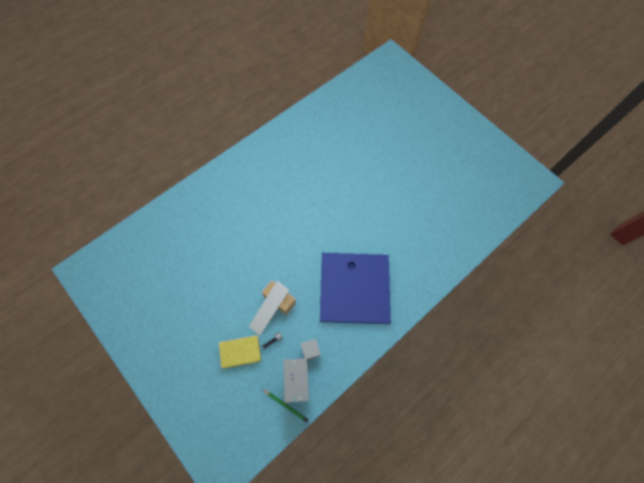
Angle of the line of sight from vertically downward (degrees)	21
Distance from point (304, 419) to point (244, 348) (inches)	9
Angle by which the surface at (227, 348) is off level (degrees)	0
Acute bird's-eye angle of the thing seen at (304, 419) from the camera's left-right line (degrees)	33
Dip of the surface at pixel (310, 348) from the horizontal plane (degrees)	0
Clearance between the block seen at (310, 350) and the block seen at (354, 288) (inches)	2
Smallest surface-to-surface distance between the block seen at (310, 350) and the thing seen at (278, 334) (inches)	2
